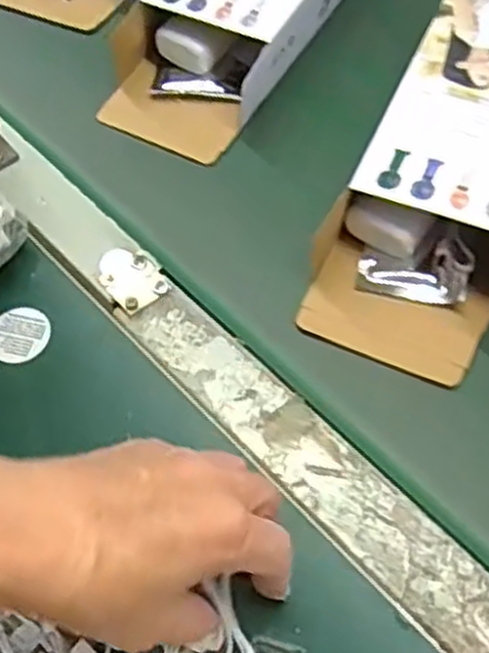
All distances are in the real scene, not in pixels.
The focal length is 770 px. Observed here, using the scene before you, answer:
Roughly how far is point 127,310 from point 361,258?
13.9 centimetres

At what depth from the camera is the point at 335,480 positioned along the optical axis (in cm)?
38.6

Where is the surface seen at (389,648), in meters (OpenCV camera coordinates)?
(0.063, 0.140, 0.342)

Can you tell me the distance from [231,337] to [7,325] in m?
0.126

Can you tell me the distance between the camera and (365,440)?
0.398 meters

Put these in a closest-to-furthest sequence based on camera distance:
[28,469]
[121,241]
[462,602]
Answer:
[28,469] < [462,602] < [121,241]

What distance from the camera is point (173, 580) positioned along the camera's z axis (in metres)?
0.274

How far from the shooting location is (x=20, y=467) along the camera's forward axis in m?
0.264

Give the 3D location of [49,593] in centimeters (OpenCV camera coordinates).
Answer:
(-6.1, 8.4, 24.3)

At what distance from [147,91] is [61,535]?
0.364 m

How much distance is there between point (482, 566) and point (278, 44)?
0.335 metres

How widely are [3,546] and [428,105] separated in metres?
0.335

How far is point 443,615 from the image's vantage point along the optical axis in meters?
0.353

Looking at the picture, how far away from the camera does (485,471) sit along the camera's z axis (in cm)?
39.4

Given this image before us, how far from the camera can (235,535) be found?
11.25 inches

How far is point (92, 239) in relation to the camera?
18.17 inches

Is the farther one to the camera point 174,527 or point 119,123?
point 119,123

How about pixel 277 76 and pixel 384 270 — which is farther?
pixel 277 76

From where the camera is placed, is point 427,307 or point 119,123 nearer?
point 427,307

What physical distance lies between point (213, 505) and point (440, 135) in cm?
25.7

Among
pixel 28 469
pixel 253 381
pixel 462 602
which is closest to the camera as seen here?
pixel 28 469

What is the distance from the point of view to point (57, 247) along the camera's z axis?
0.453 metres

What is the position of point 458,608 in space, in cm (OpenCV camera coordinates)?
(9.6, 12.7, 35.4)
